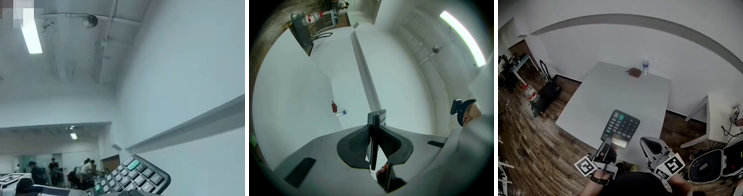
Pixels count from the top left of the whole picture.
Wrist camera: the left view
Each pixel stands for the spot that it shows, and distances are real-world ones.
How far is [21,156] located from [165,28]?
17.416 ft

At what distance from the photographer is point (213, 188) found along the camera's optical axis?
62.1 cm

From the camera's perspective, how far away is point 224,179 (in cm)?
57.1

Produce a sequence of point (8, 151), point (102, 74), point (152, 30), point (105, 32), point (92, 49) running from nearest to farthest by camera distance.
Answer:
1. point (152, 30)
2. point (105, 32)
3. point (92, 49)
4. point (102, 74)
5. point (8, 151)

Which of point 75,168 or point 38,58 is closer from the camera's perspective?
point 38,58

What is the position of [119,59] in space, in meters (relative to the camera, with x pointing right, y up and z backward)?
(-0.053, 0.704, -2.355)

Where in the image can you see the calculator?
[131,174]

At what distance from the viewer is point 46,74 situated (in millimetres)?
2510

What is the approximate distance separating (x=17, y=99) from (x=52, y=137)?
259.4cm

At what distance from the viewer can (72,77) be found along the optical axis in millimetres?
2681

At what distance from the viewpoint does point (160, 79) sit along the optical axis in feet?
3.92

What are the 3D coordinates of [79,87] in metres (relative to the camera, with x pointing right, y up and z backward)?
(-0.901, 0.244, -2.597)

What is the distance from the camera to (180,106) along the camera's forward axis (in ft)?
2.99

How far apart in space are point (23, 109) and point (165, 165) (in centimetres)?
251.8

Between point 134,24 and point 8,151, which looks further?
point 8,151

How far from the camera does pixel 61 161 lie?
377.5 centimetres

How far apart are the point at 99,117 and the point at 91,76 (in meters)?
1.01

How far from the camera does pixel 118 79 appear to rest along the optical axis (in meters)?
2.54
